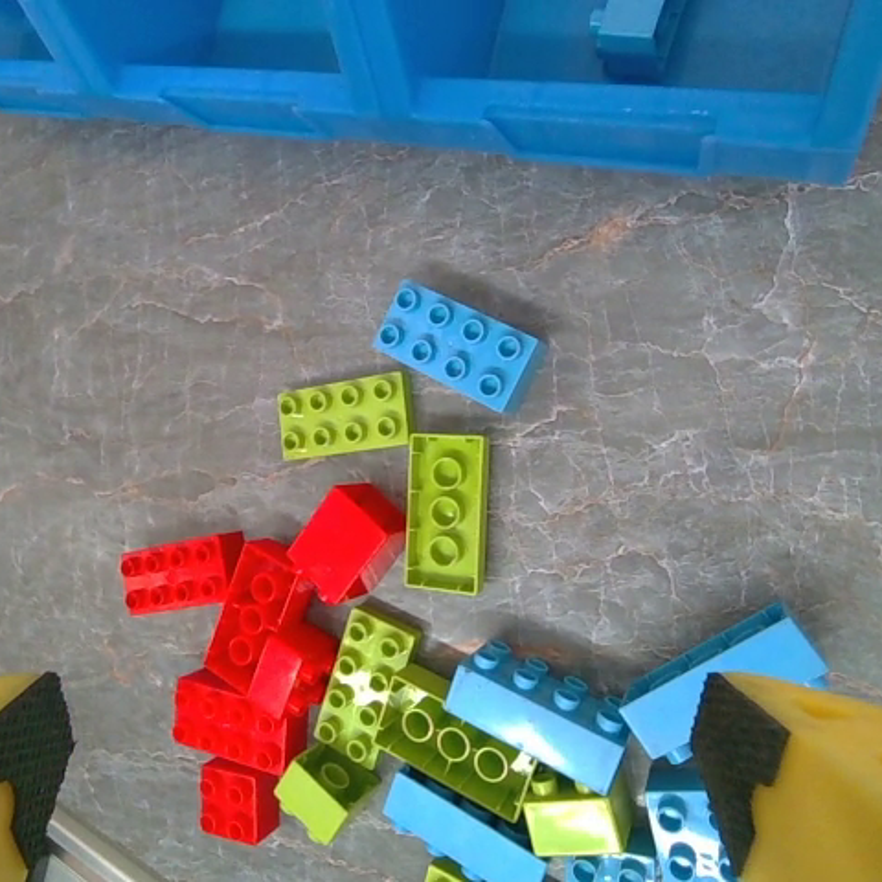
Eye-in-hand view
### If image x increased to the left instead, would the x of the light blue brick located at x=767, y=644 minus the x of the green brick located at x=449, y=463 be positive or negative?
negative

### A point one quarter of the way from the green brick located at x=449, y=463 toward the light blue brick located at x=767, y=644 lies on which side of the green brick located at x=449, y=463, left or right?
right

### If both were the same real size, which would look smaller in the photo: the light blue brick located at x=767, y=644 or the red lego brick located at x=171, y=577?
the red lego brick

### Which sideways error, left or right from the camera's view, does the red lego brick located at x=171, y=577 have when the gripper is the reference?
left

